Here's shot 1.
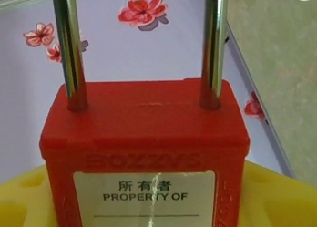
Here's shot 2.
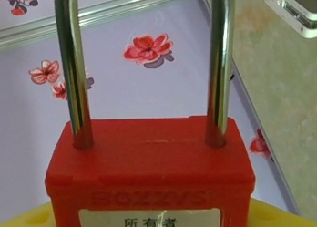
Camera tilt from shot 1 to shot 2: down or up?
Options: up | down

up

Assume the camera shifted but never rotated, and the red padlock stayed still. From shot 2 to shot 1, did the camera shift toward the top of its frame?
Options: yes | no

no

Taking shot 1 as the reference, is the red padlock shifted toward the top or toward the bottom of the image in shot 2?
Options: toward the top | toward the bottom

toward the bottom

